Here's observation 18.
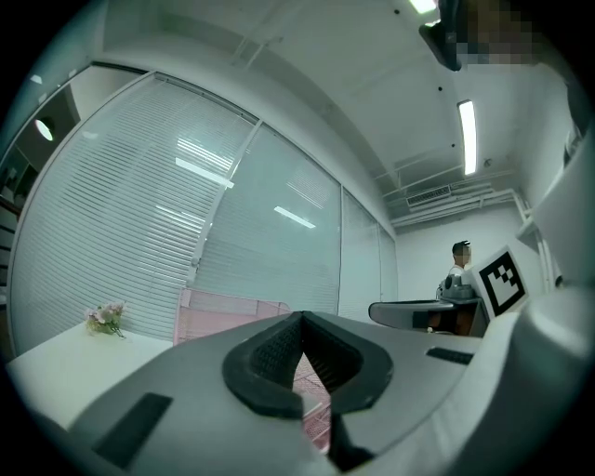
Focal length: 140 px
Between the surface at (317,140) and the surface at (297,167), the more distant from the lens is the surface at (317,140).
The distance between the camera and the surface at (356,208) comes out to 6 ft.
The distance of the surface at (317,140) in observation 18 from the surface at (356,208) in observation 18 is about 3 ft.
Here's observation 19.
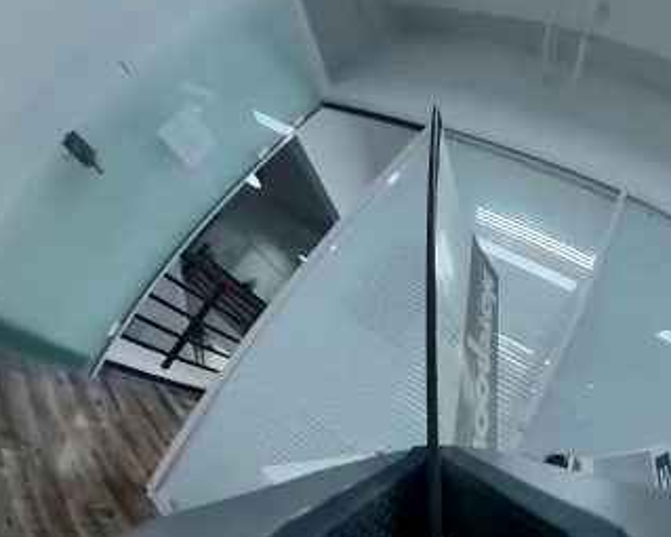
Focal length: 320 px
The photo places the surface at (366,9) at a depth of 7 ft.
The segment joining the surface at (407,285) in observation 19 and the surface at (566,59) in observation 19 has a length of 6 ft.
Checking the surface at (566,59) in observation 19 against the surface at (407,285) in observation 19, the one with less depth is the surface at (407,285) in observation 19.
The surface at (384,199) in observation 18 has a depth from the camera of 8 ft.
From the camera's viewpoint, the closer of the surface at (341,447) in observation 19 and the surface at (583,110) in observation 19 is the surface at (341,447) in observation 19.
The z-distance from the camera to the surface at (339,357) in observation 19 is 4 ft.
